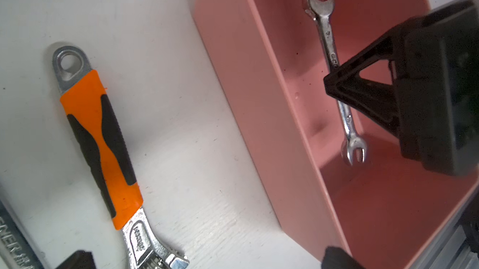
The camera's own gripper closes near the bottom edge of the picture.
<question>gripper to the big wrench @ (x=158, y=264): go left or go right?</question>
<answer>left</answer>
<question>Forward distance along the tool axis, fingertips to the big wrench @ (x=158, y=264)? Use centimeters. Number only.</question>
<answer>4.9</answer>
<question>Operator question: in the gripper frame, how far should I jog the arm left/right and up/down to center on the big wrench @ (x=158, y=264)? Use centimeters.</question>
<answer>left by 3.8 / down by 7.4</answer>
